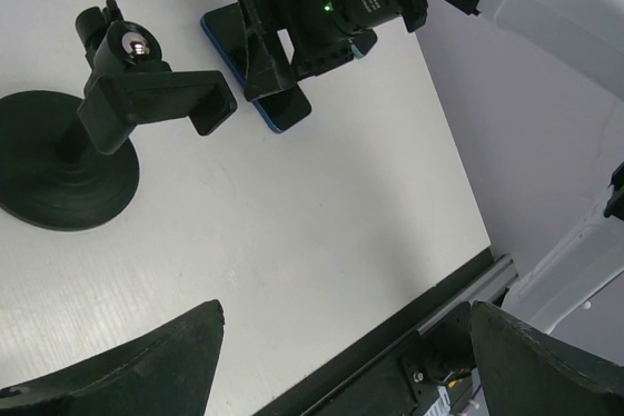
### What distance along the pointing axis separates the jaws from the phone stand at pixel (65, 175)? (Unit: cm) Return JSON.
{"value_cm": 17.6}

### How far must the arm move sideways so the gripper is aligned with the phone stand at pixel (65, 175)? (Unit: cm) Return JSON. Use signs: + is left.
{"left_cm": 21.6}

